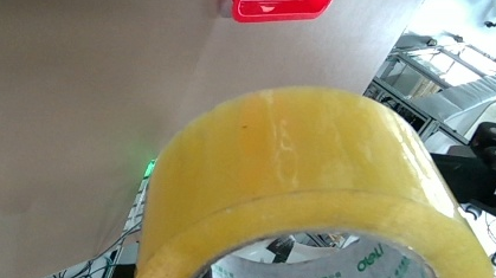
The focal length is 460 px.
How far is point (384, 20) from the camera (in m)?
1.203
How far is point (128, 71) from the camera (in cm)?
68.6
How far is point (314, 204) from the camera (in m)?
0.109
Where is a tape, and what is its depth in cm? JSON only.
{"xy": [307, 172], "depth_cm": 11.3}
